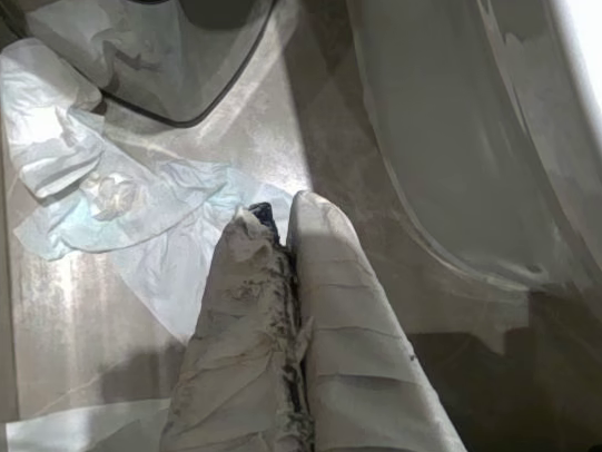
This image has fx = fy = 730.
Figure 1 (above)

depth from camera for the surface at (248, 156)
686 mm.
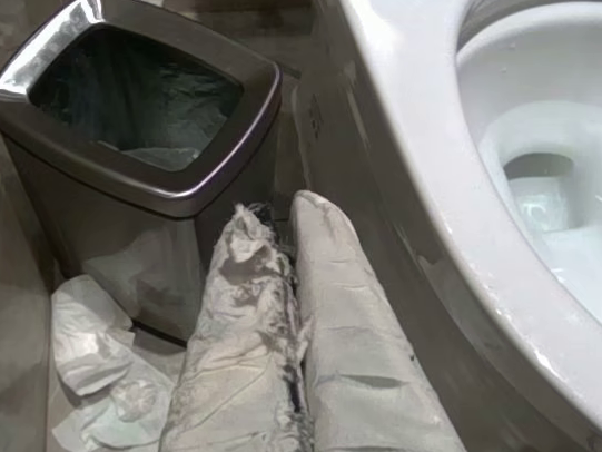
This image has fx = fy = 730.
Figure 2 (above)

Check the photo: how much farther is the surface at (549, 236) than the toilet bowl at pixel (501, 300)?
251 mm.
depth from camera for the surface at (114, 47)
692 mm.
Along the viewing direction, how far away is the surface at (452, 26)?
513 mm.
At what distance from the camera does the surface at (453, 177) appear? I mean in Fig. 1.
686 mm.
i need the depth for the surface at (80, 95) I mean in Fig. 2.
708 mm.
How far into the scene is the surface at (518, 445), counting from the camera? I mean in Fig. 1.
675 mm.
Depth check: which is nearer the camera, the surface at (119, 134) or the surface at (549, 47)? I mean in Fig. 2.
The surface at (549, 47).
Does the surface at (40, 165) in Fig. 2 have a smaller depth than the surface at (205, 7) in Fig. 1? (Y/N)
N.
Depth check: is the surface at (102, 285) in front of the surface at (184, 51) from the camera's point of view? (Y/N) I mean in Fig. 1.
N.
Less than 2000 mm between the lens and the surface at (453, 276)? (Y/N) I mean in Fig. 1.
Y.
